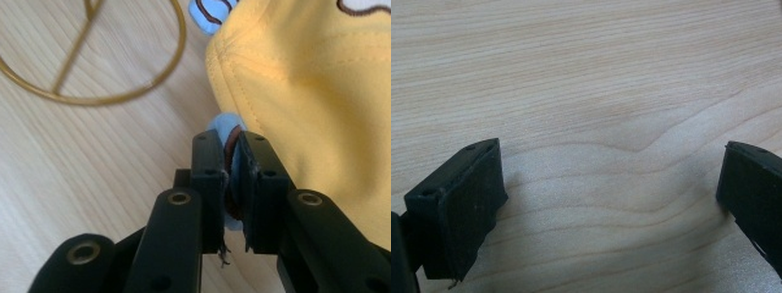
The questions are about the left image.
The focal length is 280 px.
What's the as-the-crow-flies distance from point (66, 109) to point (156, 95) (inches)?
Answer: It comes to 2.7 in.
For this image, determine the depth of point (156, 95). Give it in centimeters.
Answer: Its depth is about 22.9 cm.
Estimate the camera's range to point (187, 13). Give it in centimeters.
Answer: The camera is 26.3 cm from point (187, 13).
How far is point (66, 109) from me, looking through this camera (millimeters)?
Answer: Depth: 210 mm.
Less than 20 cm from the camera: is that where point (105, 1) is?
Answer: no
